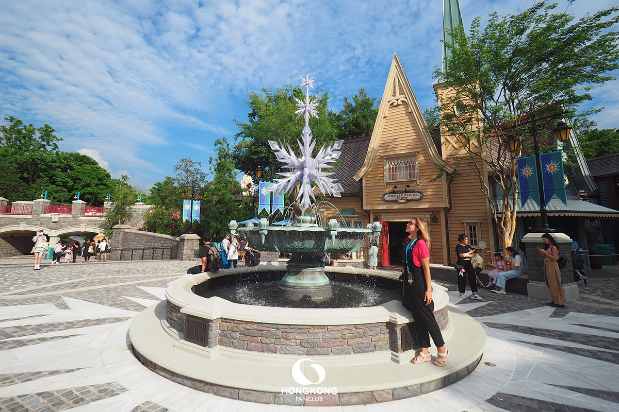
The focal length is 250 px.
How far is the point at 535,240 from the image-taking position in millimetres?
8359

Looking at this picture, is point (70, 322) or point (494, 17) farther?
point (494, 17)

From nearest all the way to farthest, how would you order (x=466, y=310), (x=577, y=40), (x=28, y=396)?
(x=28, y=396) → (x=466, y=310) → (x=577, y=40)

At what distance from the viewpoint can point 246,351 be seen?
3.62 meters

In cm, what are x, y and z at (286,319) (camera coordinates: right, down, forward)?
(-32, 158, 352)

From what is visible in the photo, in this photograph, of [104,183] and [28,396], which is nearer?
[28,396]

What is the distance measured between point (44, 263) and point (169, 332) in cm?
1978

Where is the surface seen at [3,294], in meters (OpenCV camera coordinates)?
(-9.55, 2.76, 7.90)

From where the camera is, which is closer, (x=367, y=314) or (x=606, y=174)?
(x=367, y=314)

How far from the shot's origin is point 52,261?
17.3 metres

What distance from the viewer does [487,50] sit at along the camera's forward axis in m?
12.0

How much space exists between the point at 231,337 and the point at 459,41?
52.5 ft

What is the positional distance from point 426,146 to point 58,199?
53.6 m

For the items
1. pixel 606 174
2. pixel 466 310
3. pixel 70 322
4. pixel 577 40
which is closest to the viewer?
pixel 70 322

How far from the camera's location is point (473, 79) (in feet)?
41.5

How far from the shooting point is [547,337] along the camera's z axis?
5039mm

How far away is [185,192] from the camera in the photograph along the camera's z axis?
2055 cm

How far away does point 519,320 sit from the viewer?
20.0ft

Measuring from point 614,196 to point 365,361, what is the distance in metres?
26.0

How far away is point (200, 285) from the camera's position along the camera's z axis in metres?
6.54

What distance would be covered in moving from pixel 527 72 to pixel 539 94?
1.23m

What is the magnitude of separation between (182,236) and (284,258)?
744 cm

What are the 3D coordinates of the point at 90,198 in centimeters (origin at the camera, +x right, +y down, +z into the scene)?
(-4012, -137, 4622)
